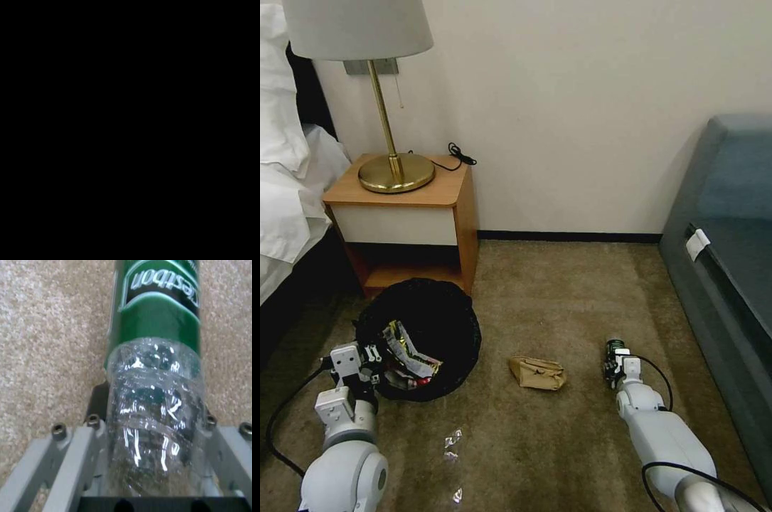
Q: depth from camera for point column 2, row 379
Use millimetres. Return JSON.
A: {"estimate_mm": 121}
Q: From the viewpoint of this shot, is point column 234, row 409 under 210 millimetres away? Return JSON.
A: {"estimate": true}
Q: Checking: how far is point column 51, row 384 from point column 2, row 379 (millimetres)? Return JSON.
A: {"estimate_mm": 34}
Q: Tell me how far into the scene point column 228, row 487 sits, measured from the camera. Use millimetres. Return JSON.
A: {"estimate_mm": 71}
Q: If I'm looking through this camera, how far away is point column 51, row 384 (millimetres)? Return JSON.
A: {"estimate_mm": 125}
Q: Which one's further back, point column 44, row 279 or point column 2, row 328? Return JSON.
A: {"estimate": "point column 44, row 279"}
Q: Give me the depth of point column 53, row 305. Use millimetres. Return JSON.
A: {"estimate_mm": 147}
